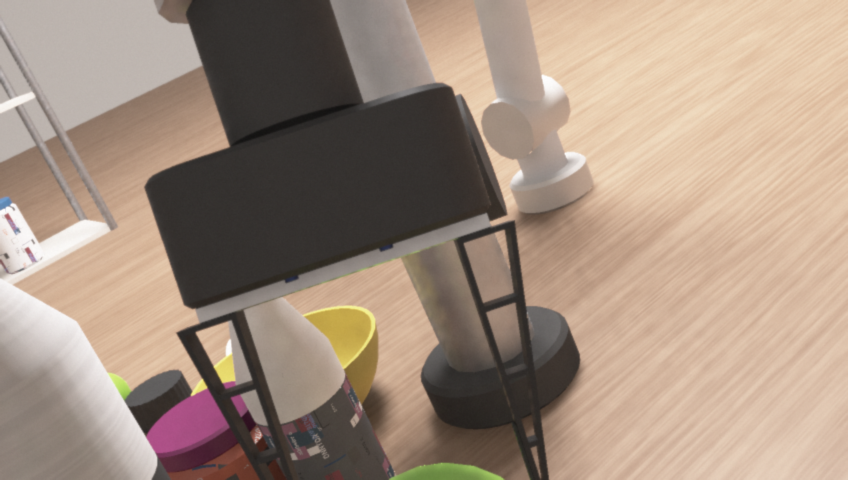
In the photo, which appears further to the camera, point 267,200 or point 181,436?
point 181,436

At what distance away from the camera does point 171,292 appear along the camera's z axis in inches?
51.15

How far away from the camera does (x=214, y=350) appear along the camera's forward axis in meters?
1.021

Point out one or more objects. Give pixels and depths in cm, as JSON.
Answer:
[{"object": "cap", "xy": [157, 397], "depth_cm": 87.5}]

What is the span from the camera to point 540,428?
13.31 inches

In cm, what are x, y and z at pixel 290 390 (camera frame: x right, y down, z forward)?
(-7.5, 8.4, 52.0)

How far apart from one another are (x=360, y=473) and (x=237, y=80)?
301mm

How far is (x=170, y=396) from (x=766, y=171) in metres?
0.599

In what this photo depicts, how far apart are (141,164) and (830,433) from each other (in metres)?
2.340

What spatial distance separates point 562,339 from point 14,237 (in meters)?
1.452

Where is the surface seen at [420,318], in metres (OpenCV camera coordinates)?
(-0.003, 0.074, 0.877)

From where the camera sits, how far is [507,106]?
0.957 metres

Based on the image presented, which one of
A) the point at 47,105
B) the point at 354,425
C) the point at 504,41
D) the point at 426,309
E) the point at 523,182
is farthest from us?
the point at 47,105

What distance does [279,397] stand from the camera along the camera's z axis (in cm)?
52.1

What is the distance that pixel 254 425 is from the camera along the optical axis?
22.47 inches

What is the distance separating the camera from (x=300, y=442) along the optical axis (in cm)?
53.1

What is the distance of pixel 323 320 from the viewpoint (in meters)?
0.820

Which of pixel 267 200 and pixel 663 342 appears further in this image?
pixel 663 342
